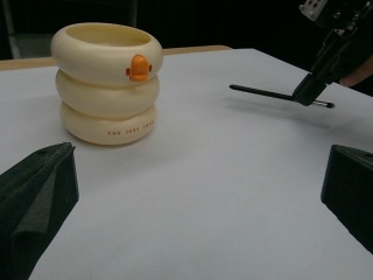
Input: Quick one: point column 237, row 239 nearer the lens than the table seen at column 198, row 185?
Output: Yes.
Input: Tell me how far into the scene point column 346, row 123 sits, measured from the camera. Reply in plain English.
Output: From the lens, point column 346, row 123 is about 15.9 in away.
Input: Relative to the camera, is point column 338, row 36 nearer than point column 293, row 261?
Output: No.
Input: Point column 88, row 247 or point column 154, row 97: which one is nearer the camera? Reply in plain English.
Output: Of point column 88, row 247 and point column 154, row 97, the camera is closer to point column 88, row 247.
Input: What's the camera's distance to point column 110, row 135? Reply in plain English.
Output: Point column 110, row 135 is at a depth of 9.4 in.
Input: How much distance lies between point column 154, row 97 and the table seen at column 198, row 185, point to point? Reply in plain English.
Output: Taking depth into account, point column 154, row 97 and the table seen at column 198, row 185 are 3.9 in apart.
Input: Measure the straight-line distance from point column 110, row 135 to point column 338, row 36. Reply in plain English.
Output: The real-world distance between point column 110, row 135 and point column 338, row 36 is approximately 11.8 in.
